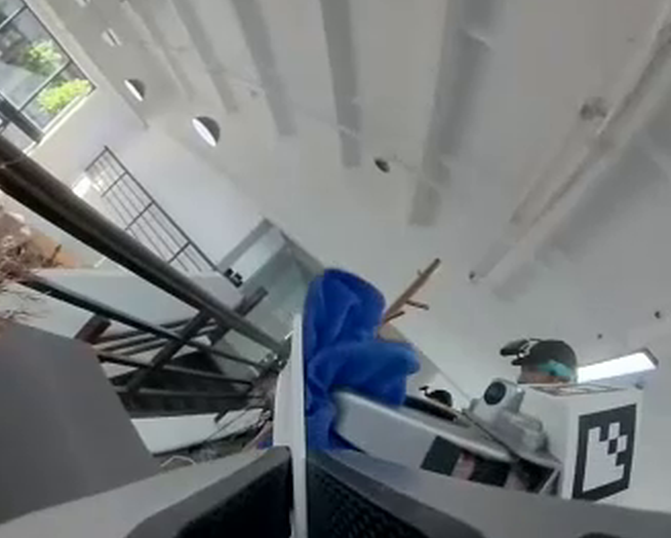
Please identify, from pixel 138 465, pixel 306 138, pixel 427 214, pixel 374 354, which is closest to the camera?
pixel 374 354

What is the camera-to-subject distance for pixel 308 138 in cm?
520.5

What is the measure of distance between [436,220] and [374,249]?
3.191 ft

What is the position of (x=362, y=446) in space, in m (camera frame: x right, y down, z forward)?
(0.017, 0.098, 0.158)

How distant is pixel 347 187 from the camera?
5.084 m

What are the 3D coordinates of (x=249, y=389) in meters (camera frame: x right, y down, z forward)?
(-0.710, 1.007, 2.408)

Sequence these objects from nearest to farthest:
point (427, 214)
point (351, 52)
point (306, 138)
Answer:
point (351, 52), point (427, 214), point (306, 138)

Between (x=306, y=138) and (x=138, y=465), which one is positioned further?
(x=306, y=138)

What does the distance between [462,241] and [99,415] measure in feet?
14.687

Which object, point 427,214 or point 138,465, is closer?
point 138,465

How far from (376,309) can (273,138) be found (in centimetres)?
608.0

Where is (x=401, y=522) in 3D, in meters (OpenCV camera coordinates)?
(0.019, 0.065, 0.066)

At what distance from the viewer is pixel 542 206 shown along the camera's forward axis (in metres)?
2.502

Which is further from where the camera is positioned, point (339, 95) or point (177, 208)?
point (177, 208)

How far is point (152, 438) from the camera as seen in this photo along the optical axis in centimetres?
153.2

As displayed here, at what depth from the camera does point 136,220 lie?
5.263 metres

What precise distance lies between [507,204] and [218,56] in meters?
5.038

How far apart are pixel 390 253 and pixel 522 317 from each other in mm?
2058

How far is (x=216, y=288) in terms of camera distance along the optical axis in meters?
3.746

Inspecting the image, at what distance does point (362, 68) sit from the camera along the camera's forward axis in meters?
3.299

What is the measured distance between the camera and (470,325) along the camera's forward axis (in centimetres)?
411.1

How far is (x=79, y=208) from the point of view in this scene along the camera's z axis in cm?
54.3

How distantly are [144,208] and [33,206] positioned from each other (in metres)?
5.878
